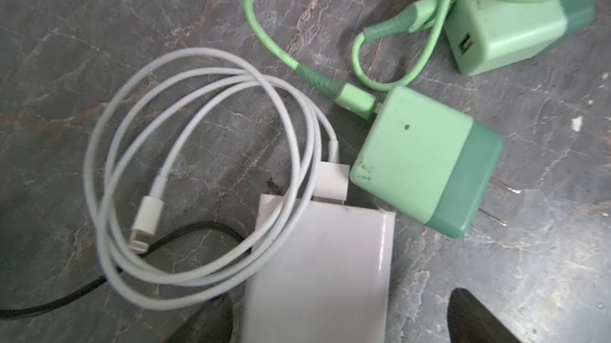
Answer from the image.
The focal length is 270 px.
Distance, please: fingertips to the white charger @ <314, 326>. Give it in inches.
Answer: The fingertips are 0.4 inches from the white charger @ <314, 326>.
